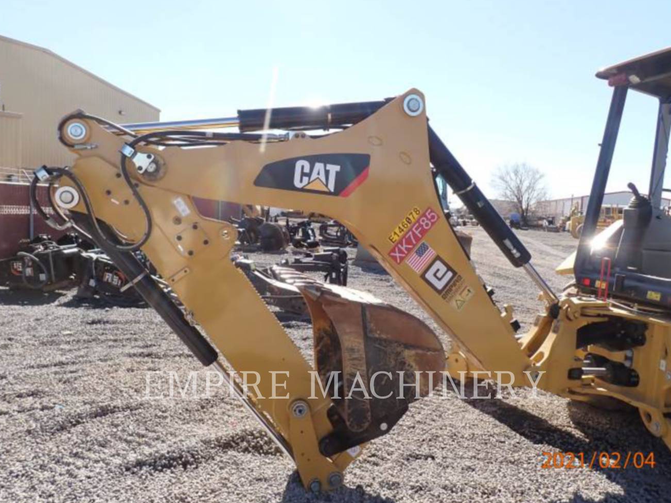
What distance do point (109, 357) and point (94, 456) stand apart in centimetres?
213

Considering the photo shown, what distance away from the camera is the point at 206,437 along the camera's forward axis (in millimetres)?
3505

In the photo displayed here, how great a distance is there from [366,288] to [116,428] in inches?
267

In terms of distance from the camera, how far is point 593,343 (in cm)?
377

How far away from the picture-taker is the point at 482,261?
56.6ft

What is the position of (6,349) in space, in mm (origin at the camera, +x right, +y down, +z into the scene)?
(-3412, 1022, 5386)

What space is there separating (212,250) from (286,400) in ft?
2.88

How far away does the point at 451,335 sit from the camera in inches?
117

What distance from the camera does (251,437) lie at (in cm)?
356

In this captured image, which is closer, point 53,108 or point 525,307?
point 525,307

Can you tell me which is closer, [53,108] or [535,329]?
[535,329]

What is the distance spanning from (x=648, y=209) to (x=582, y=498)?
2.02 m

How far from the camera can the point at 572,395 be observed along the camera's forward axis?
3.88 m

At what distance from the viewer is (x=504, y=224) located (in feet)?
10.4

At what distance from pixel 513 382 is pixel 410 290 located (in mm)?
973

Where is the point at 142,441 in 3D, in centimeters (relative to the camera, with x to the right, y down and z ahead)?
(-127, 125, 343)

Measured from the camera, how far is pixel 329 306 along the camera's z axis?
107 inches

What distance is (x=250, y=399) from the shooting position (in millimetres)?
2927

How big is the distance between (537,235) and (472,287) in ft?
135

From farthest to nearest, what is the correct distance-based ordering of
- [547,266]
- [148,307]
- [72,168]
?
[547,266], [148,307], [72,168]

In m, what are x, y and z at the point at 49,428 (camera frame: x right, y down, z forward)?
(-1.97, 1.22, 3.58)

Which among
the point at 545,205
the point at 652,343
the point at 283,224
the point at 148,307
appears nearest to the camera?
the point at 652,343

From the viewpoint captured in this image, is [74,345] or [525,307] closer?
[74,345]
